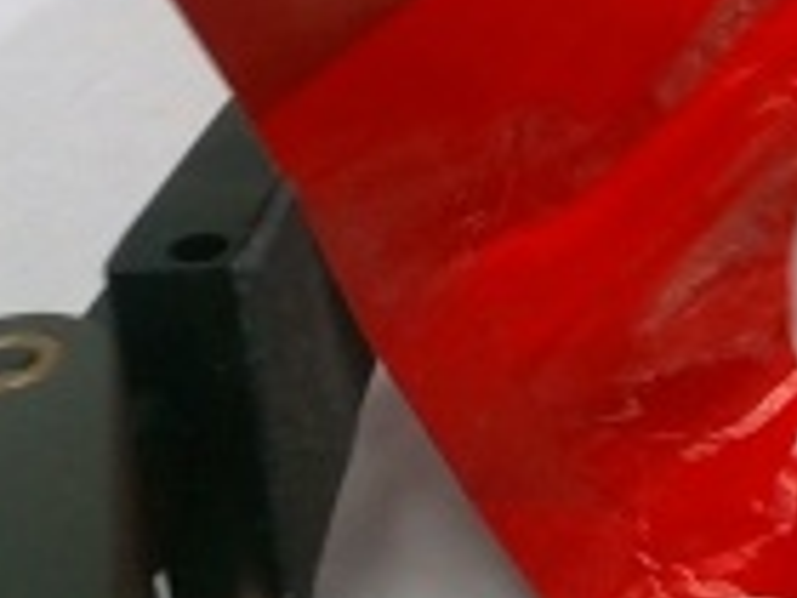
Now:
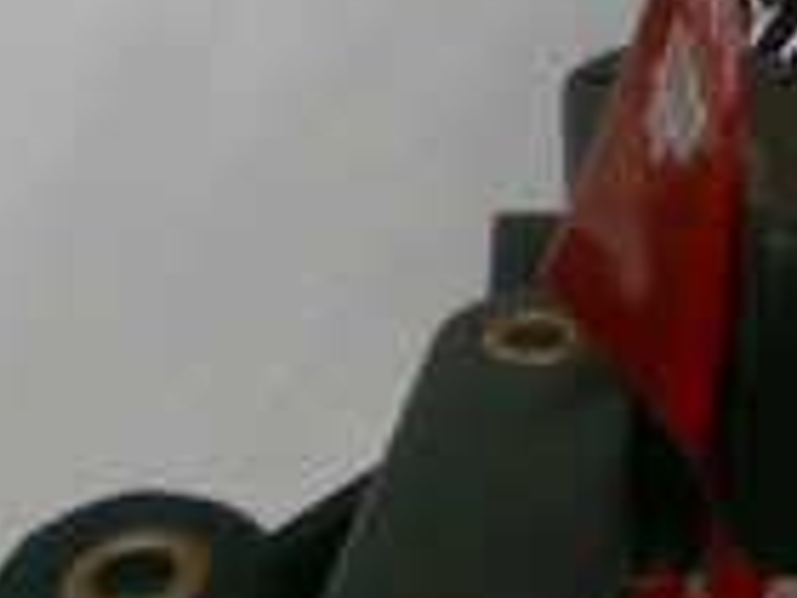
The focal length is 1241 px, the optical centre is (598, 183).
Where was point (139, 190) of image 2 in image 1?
hidden
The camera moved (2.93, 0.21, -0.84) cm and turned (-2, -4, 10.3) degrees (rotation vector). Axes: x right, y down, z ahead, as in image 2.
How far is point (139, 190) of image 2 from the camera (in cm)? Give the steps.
Match in image 1: hidden, so can't triangulate
Depth ≈ 13.0 cm
